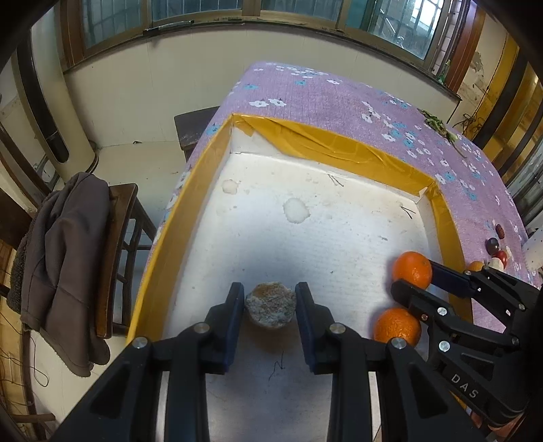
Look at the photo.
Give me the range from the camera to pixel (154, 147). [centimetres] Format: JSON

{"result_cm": 128.7}

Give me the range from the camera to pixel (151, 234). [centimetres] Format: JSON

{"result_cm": 68.9}

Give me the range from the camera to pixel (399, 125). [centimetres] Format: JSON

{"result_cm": 31.3}

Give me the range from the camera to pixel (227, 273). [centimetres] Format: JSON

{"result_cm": 13.3}

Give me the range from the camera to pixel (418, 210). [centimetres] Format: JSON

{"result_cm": 19.6}

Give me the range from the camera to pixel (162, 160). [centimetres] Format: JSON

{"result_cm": 122.5}

